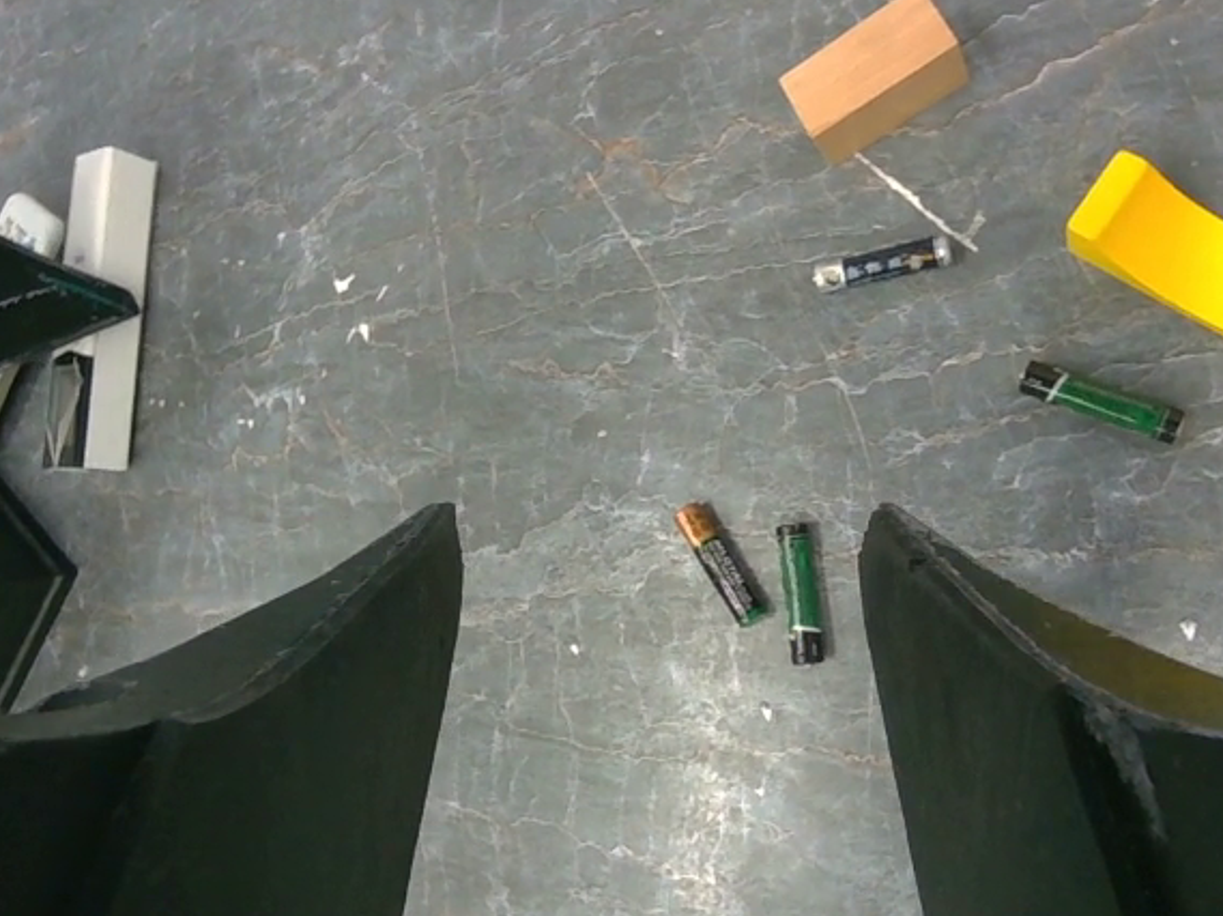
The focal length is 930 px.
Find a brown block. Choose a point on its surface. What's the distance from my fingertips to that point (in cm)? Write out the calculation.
Where the fingertips would meet: pixel (660, 520), depth ≈ 15.0 cm
Brown block: pixel (886, 69), depth ≈ 27.5 cm
Ahead = object depth - fingertip depth = 27.5 - 15.0 = 12.5 cm
Right of the fingertips ≈ 6.6 cm
Down from the fingertips ≈ -11.9 cm
Distance = √(ahead² + right² + down²) = √(12.5² + 6.6² + (-11.9)²) = 18.5 cm
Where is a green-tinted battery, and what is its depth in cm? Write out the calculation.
Position in the image: (792, 536)
Edge pixels: (793, 521), (810, 662)
Size in the image = √((810 - 793)² + (662 - 521)²) = 142 px
Actual size ≈ 4.3 cm
Depth = focal length · actual size / size in the image = 930 · 4.3 / 142 = 28.2 cm
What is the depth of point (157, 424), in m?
0.43
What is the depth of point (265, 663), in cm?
8.4
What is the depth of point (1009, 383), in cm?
27.4
